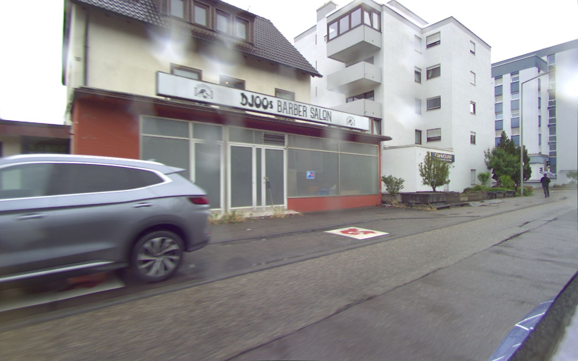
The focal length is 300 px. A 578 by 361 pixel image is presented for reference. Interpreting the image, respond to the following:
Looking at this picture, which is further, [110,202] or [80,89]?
[80,89]

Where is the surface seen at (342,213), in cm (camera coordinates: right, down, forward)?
(211, 130, 1106)

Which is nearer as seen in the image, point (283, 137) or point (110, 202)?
point (110, 202)

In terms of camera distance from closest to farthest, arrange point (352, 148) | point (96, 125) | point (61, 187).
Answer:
1. point (61, 187)
2. point (96, 125)
3. point (352, 148)

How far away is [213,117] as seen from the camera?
9.55 m

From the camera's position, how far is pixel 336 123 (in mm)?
12187

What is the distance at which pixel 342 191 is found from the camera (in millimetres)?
13378

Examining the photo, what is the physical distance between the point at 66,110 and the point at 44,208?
6178mm

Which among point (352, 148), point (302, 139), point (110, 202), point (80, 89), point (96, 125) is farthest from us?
point (352, 148)

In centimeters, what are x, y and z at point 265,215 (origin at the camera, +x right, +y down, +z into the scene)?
(-63, 122, 976)

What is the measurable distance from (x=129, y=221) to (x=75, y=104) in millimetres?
5235

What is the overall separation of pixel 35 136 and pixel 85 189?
33.1 feet

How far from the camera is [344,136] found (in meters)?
13.4

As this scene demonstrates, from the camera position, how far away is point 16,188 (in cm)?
325

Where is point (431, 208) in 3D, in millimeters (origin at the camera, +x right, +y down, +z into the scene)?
(6368, 1311, 12976)

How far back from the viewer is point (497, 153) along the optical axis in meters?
25.3

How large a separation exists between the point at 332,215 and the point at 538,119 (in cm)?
5139

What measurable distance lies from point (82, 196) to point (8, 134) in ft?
27.3

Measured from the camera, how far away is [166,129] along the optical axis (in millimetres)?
8637

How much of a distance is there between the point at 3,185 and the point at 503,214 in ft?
48.0

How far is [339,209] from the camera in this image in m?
12.7

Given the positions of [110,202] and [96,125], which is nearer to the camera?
[110,202]

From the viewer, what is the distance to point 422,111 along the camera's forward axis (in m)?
27.2
